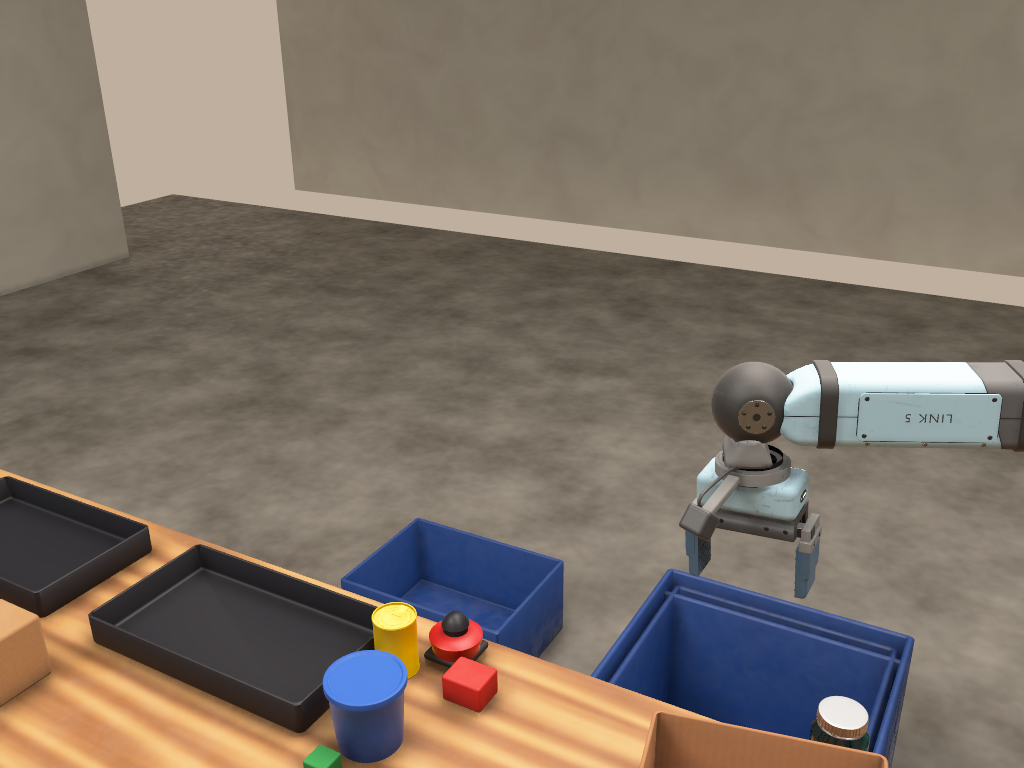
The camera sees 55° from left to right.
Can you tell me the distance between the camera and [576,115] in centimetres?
667.0

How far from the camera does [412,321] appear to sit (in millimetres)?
5074

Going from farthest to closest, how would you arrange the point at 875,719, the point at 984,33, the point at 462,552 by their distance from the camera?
the point at 984,33 > the point at 462,552 > the point at 875,719

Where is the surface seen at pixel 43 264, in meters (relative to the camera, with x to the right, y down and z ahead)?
(-2.759, -0.704, 5.760)

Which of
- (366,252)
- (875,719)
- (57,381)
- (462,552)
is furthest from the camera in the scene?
(366,252)

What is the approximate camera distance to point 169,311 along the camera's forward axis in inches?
207.51

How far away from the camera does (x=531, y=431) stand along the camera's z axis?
12.655 ft

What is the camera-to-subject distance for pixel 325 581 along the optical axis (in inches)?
115.34

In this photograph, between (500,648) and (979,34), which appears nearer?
(500,648)

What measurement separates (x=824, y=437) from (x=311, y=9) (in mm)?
7395

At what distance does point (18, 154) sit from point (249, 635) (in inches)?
196.43

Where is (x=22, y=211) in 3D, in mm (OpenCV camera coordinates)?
(-2794, -984, 5581)

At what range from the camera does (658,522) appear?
3.22 meters

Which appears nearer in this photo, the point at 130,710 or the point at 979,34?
the point at 130,710

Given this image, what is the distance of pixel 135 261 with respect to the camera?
6.19 meters

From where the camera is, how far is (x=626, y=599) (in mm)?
2828

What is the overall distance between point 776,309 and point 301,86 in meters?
4.45

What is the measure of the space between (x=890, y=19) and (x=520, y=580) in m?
4.38

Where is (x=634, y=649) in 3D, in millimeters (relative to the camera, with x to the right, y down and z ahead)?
(260, 564, 2077)

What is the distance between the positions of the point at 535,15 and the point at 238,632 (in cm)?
587.9

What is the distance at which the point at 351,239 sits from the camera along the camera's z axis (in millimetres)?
6626

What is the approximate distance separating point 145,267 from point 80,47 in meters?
1.31

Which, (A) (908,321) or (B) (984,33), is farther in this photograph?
(B) (984,33)
